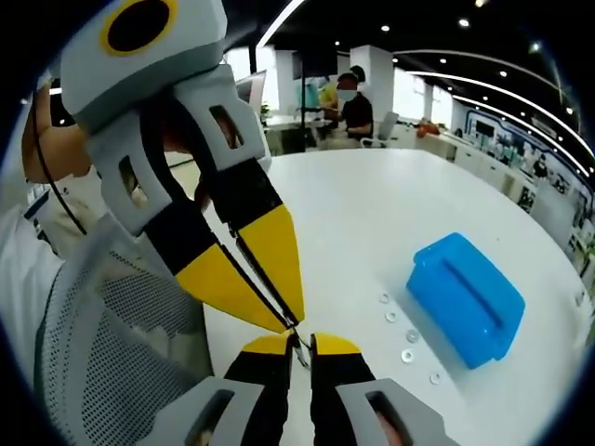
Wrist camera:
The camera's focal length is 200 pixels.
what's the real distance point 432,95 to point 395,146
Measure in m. 3.151m.
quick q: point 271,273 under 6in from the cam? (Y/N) Y.
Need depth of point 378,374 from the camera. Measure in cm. 14.5cm.
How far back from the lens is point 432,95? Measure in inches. 133.5in.
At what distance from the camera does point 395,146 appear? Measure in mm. 2849mm.
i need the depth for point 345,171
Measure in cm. 55.3cm.
